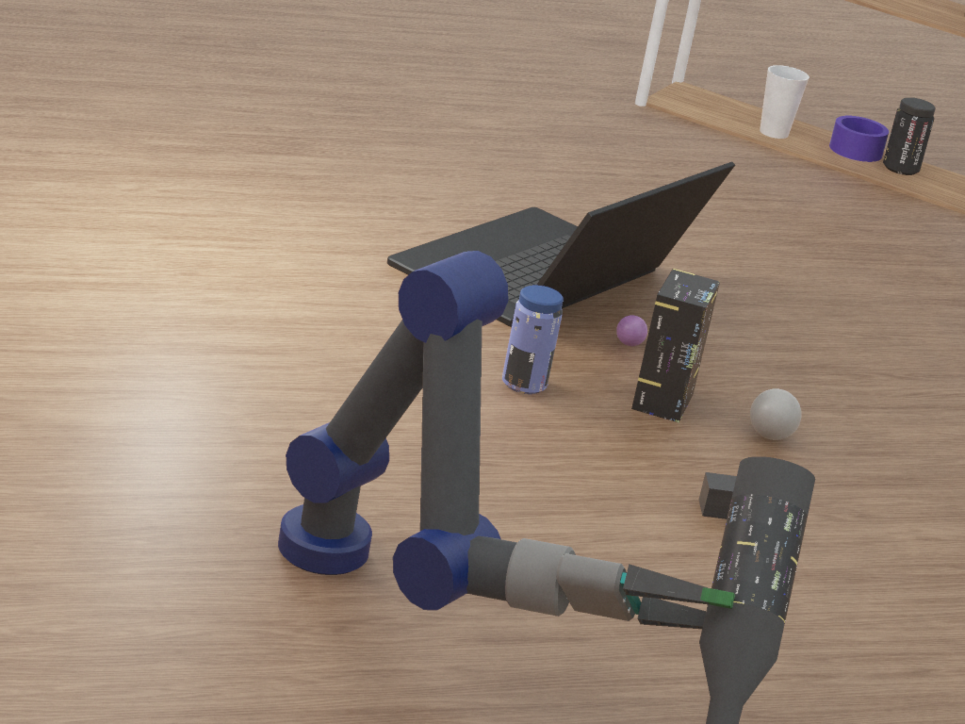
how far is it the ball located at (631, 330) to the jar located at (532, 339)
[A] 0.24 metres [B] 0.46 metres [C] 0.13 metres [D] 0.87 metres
[A]
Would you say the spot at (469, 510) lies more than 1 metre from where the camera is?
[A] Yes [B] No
[A]
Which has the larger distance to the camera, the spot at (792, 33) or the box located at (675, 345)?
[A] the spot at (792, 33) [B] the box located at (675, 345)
[A]
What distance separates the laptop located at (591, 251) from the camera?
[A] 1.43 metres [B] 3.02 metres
[B]
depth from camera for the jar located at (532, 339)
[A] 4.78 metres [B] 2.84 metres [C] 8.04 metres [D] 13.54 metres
[B]
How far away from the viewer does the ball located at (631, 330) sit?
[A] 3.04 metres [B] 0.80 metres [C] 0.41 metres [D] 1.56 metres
[A]
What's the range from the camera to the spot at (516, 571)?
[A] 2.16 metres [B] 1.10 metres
[A]
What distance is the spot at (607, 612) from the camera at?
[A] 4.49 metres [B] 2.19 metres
[B]
